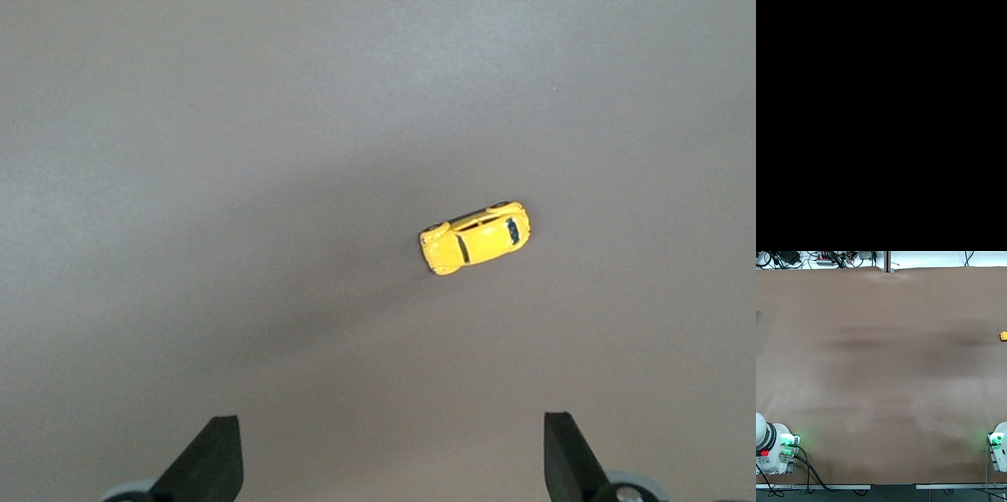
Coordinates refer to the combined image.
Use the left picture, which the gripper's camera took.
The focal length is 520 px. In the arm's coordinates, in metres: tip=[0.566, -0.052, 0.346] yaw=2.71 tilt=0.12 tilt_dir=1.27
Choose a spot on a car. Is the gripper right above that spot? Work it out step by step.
Car: at (473, 239)
Spot straight below the gripper: (409, 212)
Error right in the image: about 0.060 m
Error up in the image: about -0.021 m
Image right, in the arm's axes = (cos(yaw), sin(yaw)) = (cos(2.71), sin(2.71)) = (-0.908, 0.418)
Image up, in the arm's axes = (-sin(yaw), cos(yaw)) = (-0.418, -0.908)
Move = error right * image right + error up * image up = 0.060 * (-0.908, 0.418) + (-0.021) * (-0.418, -0.908) = (-0.046, 0.044) m
Goal = tip + move = (0.566, -0.052) + (-0.046, 0.044) = (0.520, -0.008) m
Length of the move = sqrt((-0.046)^2 + 0.044^2) = 0.064 m
Lined up (within 0.02 m)? 0.064 >= 0.02, so no
